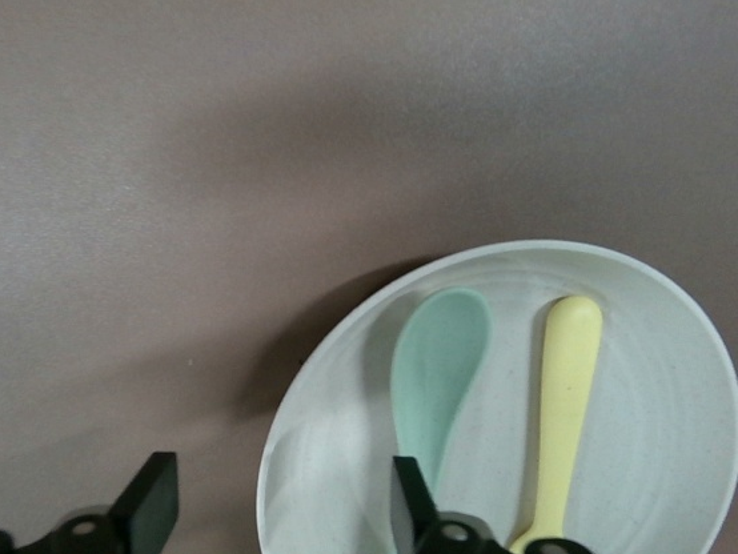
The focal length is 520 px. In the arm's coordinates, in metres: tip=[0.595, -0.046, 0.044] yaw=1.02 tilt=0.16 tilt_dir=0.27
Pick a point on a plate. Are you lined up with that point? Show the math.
Plate: pixel (672, 416)
Going straight down, the gripper lands at: (279, 456)
Gap right in the image ≈ 0.170 m
Gap up in the image ≈ -0.002 m
Image right, in the arm's axes = (cos(yaw), sin(yaw)) = (cos(1.02), sin(1.02)) = (0.523, 0.852)
Image up, in the arm's axes = (-sin(yaw), cos(yaw)) = (-0.852, 0.523)
Move = gap right * image right + gap up * image up = 0.170 * (0.523, 0.852) + (-0.002) * (-0.852, 0.523) = (0.091, 0.144) m
New position = tip + move = (0.595, -0.046) + (0.091, 0.144) = (0.686, 0.098) m
Length of the move = sqrt(0.091^2 + 0.144^2) = 0.170 m
Lined up (within 0.02 m)? 0.170 >= 0.02, so no
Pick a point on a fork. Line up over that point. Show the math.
Fork: pixel (562, 424)
Going straight down, the gripper lands at: (279, 456)
Gap right in the image ≈ 0.118 m
Gap up in the image ≈ -0.001 m
Image right, in the arm's axes = (cos(yaw), sin(yaw)) = (cos(1.02), sin(1.02)) = (0.523, 0.852)
Image up, in the arm's axes = (-sin(yaw), cos(yaw)) = (-0.852, 0.523)
Move = gap right * image right + gap up * image up = 0.118 * (0.523, 0.852) + (-0.001) * (-0.852, 0.523) = (0.063, 0.100) m
New position = tip + move = (0.595, -0.046) + (0.063, 0.100) = (0.658, 0.054) m
Length of the move = sqrt(0.063^2 + 0.100^2) = 0.118 m
Lined up before moving (within 0.02 m)? 0.118 >= 0.02, so no
